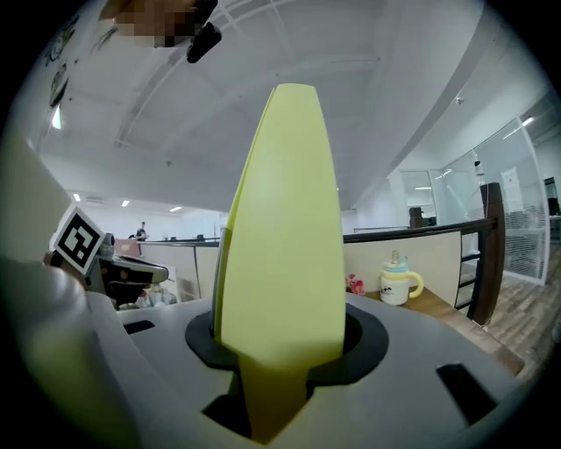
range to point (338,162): 3.9 m
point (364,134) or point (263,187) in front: Point (263,187)
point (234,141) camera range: 2.9 m
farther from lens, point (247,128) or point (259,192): Point (247,128)
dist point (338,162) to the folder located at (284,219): 4.7 m
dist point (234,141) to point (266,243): 3.7 m
